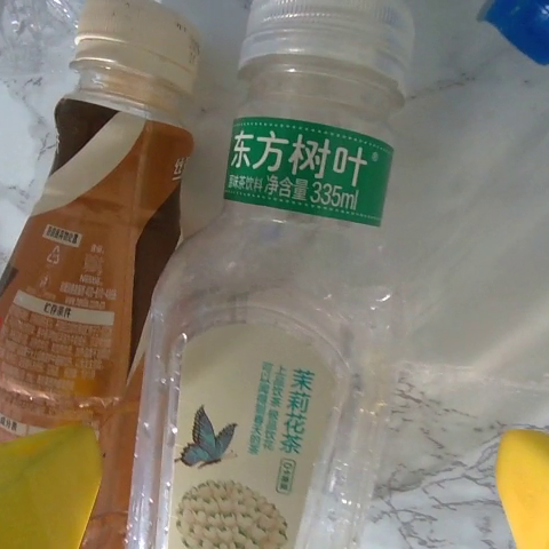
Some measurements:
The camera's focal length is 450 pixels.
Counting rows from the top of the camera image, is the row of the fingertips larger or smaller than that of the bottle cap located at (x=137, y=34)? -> larger
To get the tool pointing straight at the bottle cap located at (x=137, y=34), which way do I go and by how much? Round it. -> left 4 centimeters, up 8 centimeters
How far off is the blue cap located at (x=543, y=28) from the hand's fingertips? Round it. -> 10 centimeters
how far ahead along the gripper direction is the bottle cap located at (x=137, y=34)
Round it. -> 6 centimeters
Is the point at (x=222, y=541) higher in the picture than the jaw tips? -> no
